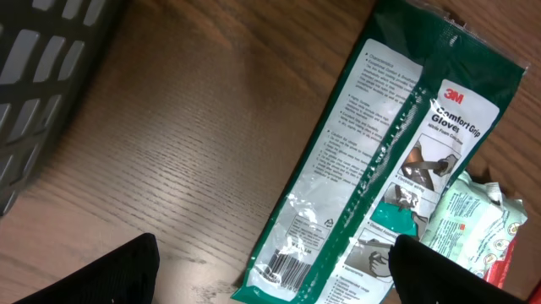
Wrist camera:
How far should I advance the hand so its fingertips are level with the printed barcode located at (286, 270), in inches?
The printed barcode located at (286, 270) is 4.2 inches ahead.
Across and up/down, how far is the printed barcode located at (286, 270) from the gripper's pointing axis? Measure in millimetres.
Aligning the claw with the printed barcode located at (286, 270) in the tool frame takes 13 millimetres to the right and 135 millimetres down.
